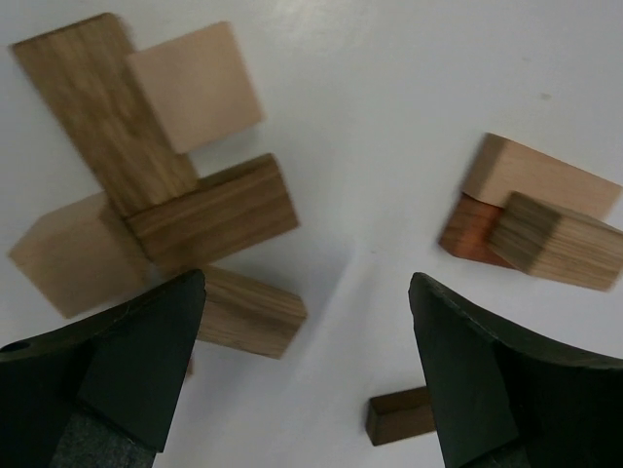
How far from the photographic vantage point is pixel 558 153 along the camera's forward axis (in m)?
0.198

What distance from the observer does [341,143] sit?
0.533 feet

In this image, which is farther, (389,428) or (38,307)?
(389,428)

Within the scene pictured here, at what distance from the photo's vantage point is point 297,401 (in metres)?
0.225

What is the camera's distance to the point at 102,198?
136 millimetres

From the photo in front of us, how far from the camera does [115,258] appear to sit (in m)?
0.127

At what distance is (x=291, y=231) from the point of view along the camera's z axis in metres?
0.175

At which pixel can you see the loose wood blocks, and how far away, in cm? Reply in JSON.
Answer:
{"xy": [214, 210], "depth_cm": 14.5}

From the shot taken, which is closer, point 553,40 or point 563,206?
point 553,40

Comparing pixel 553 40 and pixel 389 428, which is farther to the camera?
pixel 389 428

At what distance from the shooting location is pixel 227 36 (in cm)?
10.8

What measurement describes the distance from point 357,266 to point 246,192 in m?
0.075

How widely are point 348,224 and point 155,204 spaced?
85 mm

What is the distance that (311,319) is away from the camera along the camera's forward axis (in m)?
0.200

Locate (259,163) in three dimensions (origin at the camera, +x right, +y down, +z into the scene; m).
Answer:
(-0.023, -0.027, 0.149)

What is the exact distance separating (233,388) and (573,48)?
0.778 feet

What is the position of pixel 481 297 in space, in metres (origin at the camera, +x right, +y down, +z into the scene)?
(0.098, 0.040, 0.230)

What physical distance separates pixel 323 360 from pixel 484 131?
146 mm
